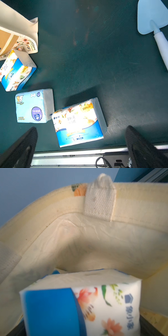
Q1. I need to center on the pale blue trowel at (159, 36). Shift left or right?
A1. right

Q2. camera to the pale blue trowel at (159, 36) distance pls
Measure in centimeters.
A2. ~22.9 centimetres

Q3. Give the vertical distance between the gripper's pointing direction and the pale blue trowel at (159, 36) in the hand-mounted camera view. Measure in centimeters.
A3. up 7.2 centimetres

